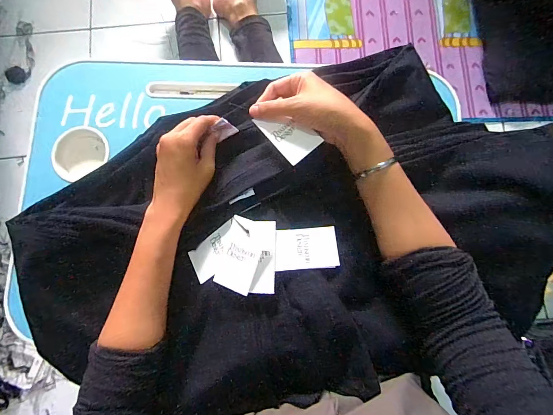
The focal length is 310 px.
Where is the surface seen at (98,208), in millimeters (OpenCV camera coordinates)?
(-222, 2, 378)

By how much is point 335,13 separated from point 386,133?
18.96 inches

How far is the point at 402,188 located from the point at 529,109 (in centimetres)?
62.0

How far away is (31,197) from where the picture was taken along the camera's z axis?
40.7 cm

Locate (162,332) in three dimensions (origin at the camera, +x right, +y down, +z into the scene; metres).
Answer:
(-0.128, 0.140, 0.348)

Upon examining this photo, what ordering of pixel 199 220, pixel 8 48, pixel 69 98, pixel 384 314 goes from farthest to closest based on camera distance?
1. pixel 8 48
2. pixel 69 98
3. pixel 199 220
4. pixel 384 314

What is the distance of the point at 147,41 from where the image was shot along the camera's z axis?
0.705m

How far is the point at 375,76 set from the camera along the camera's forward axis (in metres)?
0.403

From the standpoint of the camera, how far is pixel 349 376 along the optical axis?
0.345 m

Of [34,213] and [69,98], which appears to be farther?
[69,98]

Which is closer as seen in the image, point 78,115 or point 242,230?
point 242,230

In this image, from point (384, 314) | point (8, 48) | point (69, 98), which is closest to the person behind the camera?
point (384, 314)

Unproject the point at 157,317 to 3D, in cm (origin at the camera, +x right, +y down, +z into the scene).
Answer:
(-13.2, 12.1, 34.3)

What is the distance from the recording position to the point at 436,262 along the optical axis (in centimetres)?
32.4

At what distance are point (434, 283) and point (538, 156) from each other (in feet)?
0.612

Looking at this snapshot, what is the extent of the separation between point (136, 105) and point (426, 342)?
452 millimetres

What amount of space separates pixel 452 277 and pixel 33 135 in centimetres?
54.0

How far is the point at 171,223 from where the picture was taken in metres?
0.341

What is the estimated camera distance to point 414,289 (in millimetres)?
329

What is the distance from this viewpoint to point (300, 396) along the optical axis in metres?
0.348

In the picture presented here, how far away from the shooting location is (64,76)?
0.421 metres

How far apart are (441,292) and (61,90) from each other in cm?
53.5

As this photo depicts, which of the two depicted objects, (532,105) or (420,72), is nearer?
(420,72)
